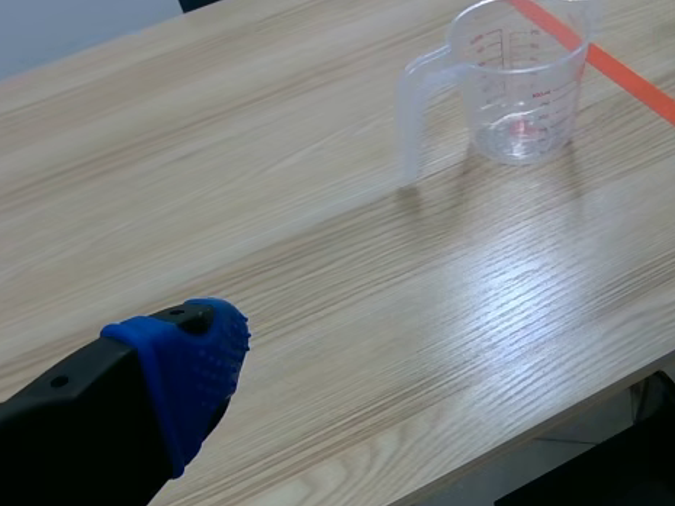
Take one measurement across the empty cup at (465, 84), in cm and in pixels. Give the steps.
Real size: about 11.6 cm
Endpoints: (398, 84), (581, 84)
Apparent size = 581 - 398 = 183 px
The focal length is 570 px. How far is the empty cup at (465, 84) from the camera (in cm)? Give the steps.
Distance = focal length * real size / apparent size = 570 * 11.6 / 183 = 36.1 cm
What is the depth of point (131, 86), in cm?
54.3
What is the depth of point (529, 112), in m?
0.363
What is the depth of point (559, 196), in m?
0.385
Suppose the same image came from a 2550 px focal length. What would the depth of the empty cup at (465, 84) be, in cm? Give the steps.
Distance = focal length * real size / apparent size = 2550 * 11.6 / 183 = 161.6 cm
